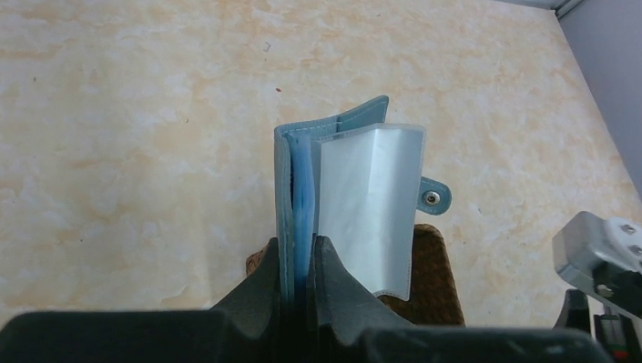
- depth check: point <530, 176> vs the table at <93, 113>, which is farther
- point <530, 176>
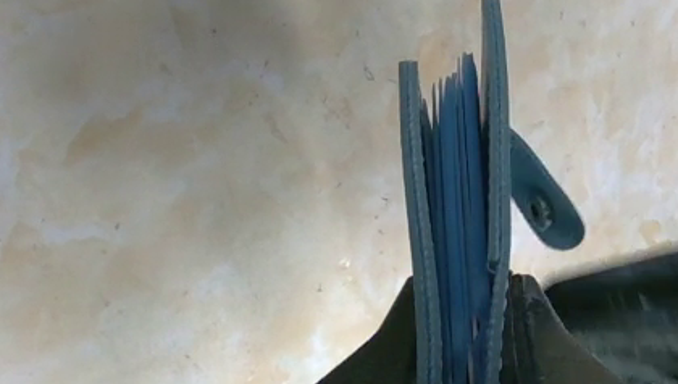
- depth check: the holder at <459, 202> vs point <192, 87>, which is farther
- point <192, 87>
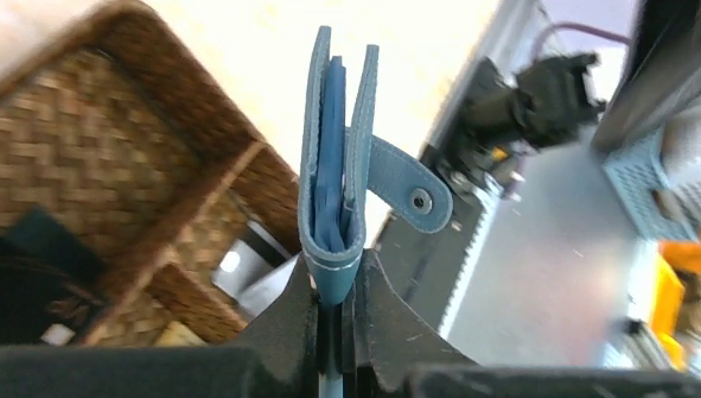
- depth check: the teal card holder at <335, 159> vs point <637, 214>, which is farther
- point <637, 214>
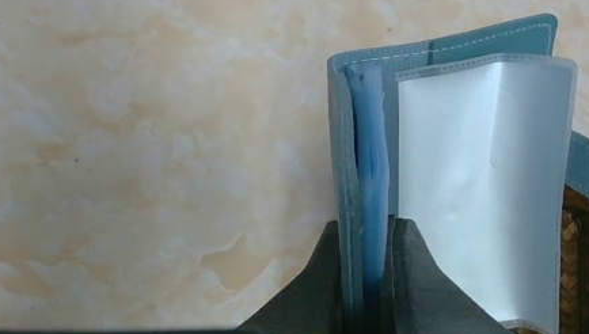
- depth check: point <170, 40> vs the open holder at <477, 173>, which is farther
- point <170, 40>
